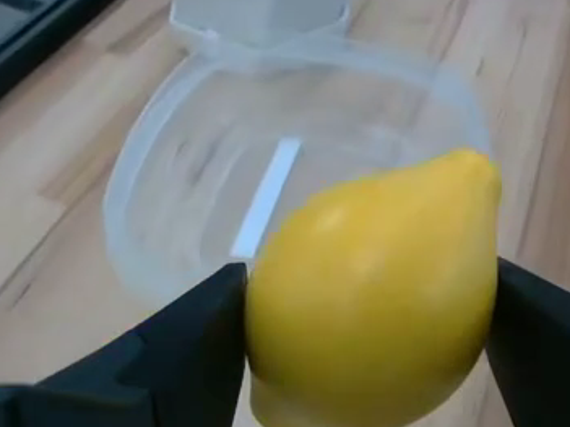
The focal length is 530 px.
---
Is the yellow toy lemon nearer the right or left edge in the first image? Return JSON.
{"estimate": "right"}
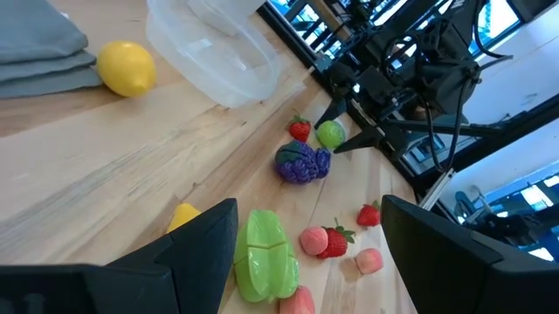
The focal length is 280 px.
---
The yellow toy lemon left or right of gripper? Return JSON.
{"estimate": "left"}
